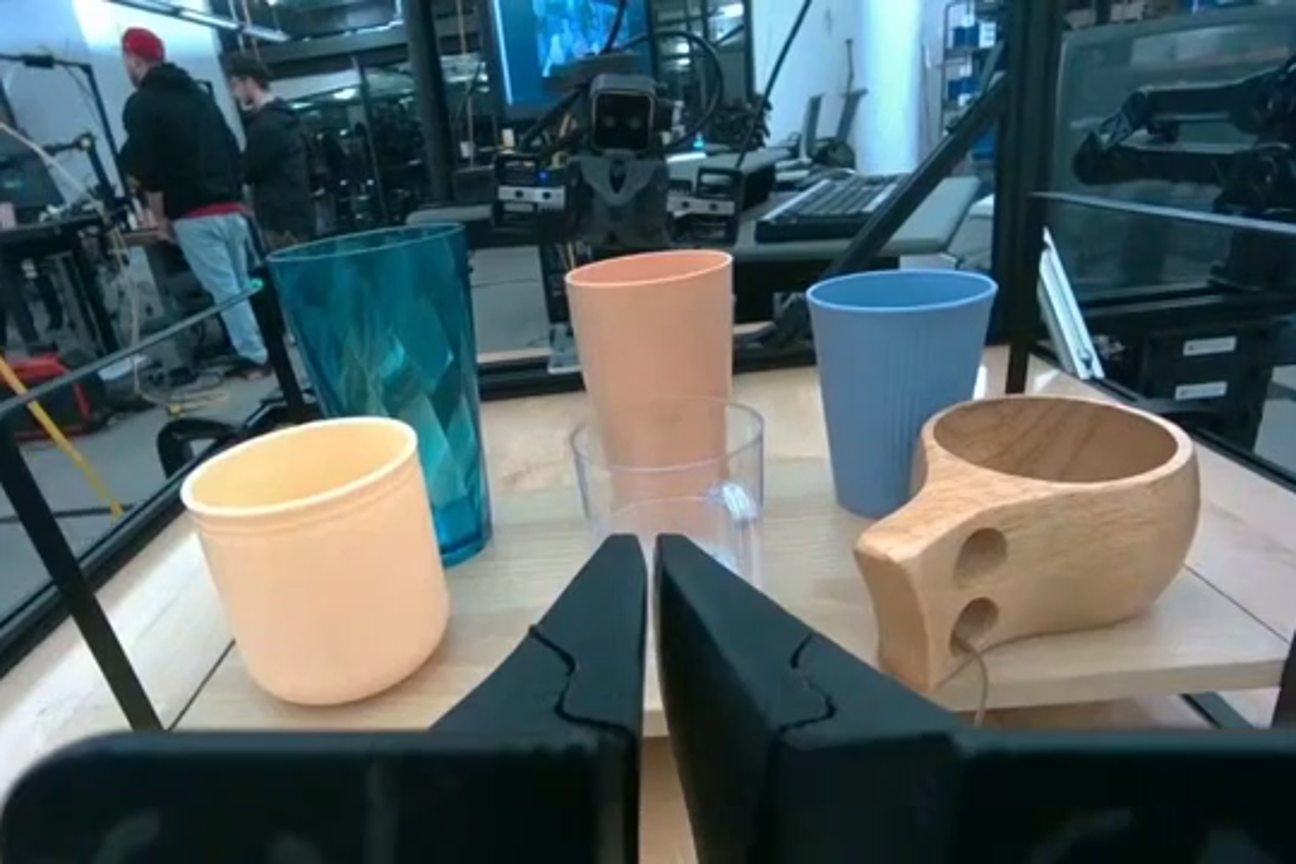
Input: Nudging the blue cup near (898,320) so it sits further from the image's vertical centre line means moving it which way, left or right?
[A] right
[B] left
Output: A
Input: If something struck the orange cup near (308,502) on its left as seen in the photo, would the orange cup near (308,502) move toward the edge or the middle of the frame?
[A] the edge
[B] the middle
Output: B
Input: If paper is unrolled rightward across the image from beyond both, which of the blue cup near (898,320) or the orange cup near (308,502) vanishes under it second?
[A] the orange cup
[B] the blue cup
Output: B
